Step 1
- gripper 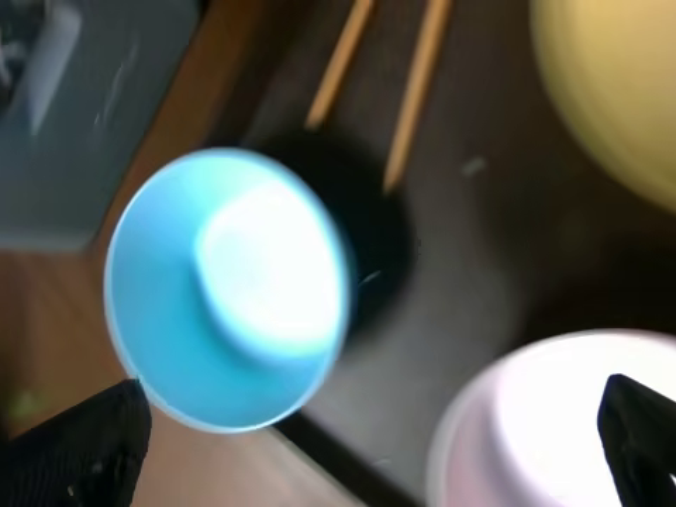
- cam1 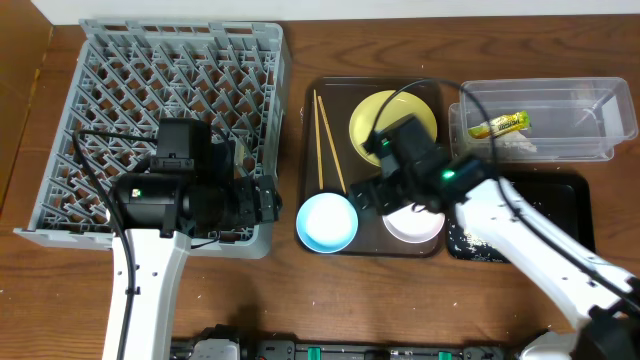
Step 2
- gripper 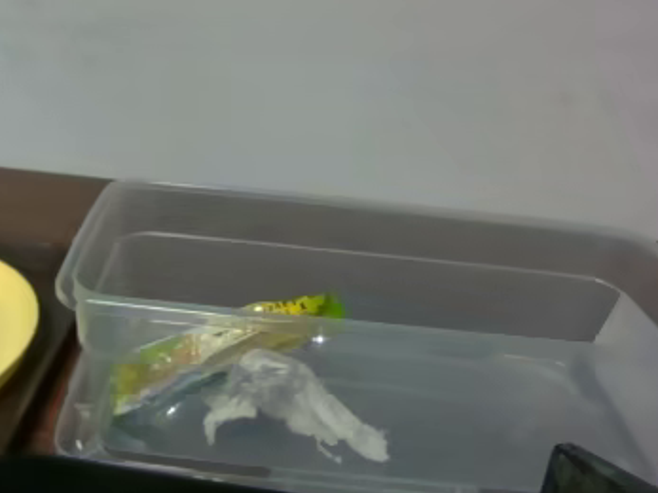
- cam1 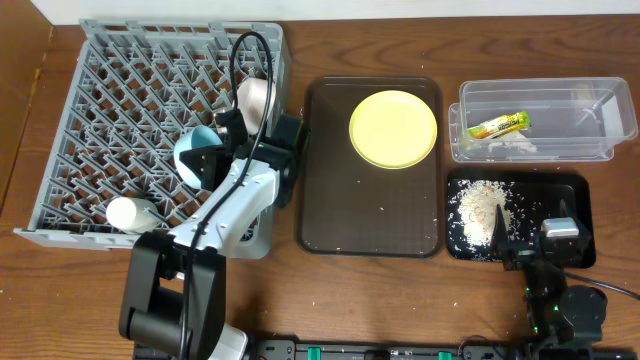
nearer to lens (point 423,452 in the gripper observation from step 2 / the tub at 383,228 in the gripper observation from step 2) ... Point 423,452 in the gripper observation from step 2
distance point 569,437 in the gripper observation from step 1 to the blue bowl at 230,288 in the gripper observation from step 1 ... 7.0 inches
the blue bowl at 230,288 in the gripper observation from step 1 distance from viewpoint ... 9.8 inches
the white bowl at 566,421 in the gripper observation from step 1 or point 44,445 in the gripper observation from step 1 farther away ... The white bowl at 566,421 in the gripper observation from step 1
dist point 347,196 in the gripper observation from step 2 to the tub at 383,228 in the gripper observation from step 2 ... 9.7 inches
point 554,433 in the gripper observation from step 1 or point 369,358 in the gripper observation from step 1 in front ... Point 554,433 in the gripper observation from step 1
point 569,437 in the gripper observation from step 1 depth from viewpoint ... 7.3 inches
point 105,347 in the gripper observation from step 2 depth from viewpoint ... 10.5 inches
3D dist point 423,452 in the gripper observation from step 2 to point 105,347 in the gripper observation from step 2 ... 6.5 inches
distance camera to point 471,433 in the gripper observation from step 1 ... 7.2 inches
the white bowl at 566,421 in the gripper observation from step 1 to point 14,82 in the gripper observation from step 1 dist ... 10.9 inches
